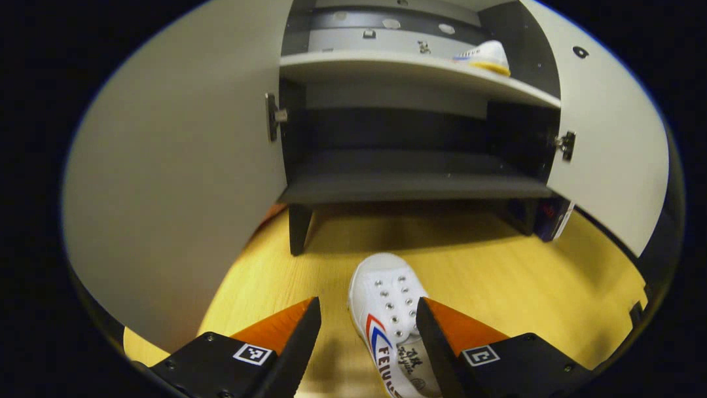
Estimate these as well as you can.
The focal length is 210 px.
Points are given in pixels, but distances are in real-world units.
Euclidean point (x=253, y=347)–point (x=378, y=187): 222 mm.
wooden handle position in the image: Not in frame.
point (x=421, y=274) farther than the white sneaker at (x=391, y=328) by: 114 mm.
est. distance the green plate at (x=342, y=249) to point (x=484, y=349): No green plate in this image.
